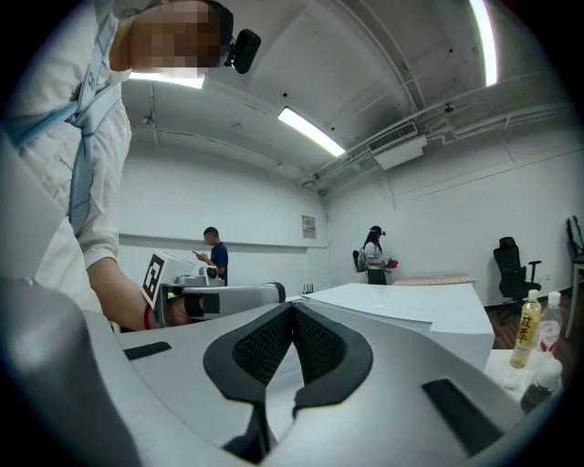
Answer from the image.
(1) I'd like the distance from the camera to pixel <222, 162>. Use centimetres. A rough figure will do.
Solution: 228 cm
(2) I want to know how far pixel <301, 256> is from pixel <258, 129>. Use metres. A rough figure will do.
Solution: 2.63 m
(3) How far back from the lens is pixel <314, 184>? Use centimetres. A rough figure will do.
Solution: 328 cm
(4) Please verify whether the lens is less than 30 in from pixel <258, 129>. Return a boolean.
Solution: false
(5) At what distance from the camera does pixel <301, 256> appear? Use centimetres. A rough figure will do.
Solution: 303 cm
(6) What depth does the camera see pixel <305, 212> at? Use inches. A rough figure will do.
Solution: 129 in
